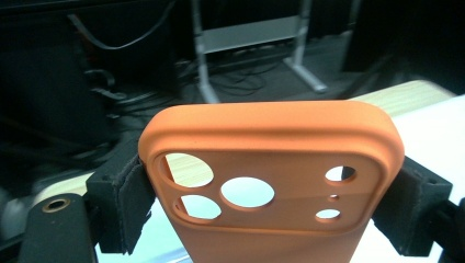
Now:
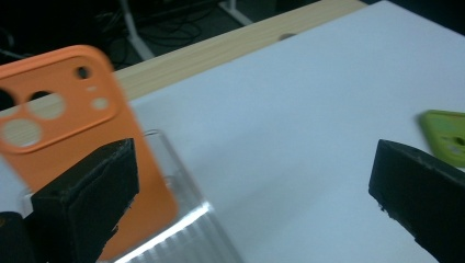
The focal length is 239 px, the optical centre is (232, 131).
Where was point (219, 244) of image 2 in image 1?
out of view
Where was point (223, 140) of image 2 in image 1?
hidden
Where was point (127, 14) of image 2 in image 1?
[202, 65]
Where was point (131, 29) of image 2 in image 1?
[202, 77]
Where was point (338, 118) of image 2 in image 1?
hidden
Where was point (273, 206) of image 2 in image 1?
out of view
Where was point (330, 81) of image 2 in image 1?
hidden
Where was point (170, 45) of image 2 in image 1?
[234, 94]
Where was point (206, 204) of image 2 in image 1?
out of view
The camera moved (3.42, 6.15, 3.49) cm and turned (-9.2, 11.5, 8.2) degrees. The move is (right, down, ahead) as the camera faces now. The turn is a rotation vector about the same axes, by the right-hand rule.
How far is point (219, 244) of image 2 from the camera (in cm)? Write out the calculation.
Same point in image 1: out of view, so can't triangulate
Depth by eye ≈ 20.6 cm
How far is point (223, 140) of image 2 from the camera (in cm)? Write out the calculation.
Same point in image 1: hidden, so can't triangulate
Depth by eye ≈ 27.1 cm
